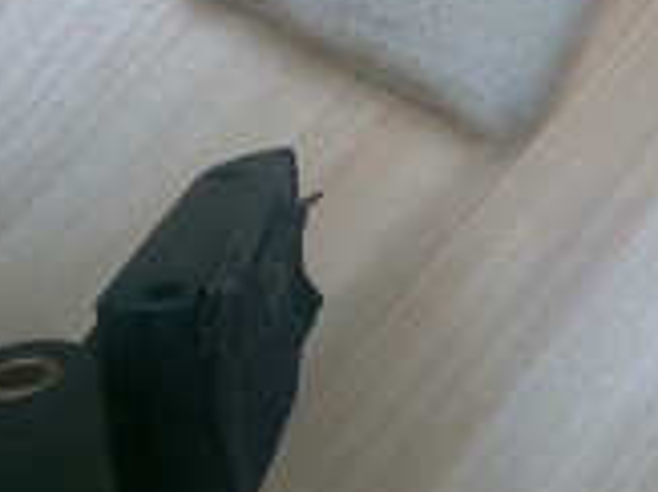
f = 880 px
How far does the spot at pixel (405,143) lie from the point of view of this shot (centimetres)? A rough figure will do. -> The depth is 17 centimetres.
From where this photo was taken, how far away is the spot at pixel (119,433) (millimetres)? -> Approximately 75 millimetres.
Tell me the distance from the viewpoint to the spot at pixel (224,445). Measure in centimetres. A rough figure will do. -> The depth is 8 centimetres.
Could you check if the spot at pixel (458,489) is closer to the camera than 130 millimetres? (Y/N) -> N
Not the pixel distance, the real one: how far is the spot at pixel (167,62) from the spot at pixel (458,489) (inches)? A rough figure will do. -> About 4 inches apart.
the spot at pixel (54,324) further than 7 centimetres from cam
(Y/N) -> Y
